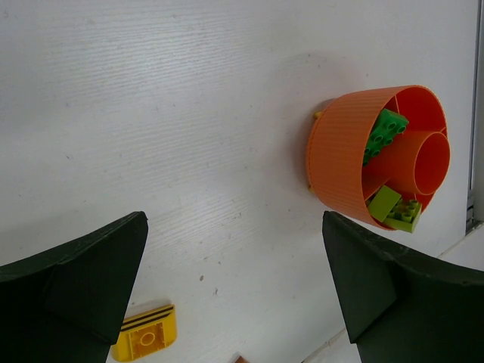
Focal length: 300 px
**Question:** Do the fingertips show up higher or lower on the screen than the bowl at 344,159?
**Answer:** lower

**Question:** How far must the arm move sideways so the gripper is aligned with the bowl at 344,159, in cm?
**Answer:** 10.1 right

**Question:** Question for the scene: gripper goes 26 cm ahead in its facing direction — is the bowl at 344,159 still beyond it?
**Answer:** no

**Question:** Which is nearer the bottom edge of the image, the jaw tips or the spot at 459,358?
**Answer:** the spot at 459,358

